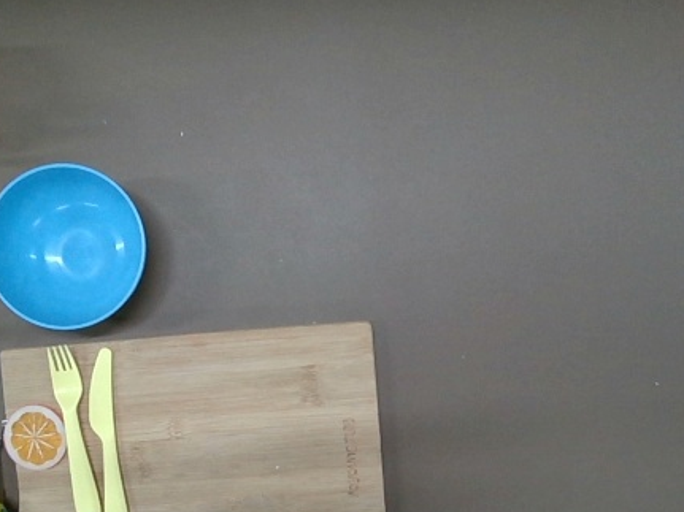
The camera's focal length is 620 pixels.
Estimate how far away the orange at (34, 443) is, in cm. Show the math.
Real size ≈ 5.5 cm
Edge pixels: (34, 406), (34, 468)
Apparent size = 468 - 406 = 62 px
Distance from the camera = focal length * real size / apparent size = 620 * 5.5 / 62 = 55.0 cm
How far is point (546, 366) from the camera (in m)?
0.546
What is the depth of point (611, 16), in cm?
53.3
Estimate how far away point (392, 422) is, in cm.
55.0
